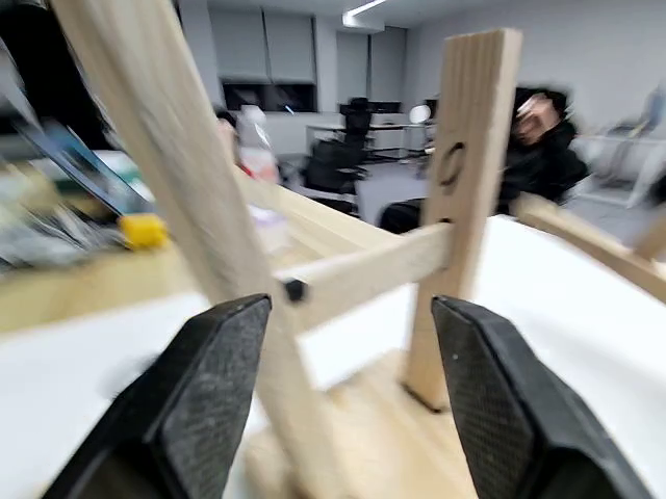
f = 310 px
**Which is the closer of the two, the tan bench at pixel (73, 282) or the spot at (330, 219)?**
The tan bench at pixel (73, 282).

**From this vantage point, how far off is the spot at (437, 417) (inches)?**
8.9in.

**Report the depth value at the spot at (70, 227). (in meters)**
0.499m.

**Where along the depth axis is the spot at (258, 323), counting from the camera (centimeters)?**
8.8cm.

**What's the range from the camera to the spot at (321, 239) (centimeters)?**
55.7cm.

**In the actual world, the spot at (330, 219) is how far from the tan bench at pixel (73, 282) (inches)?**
16.7in.

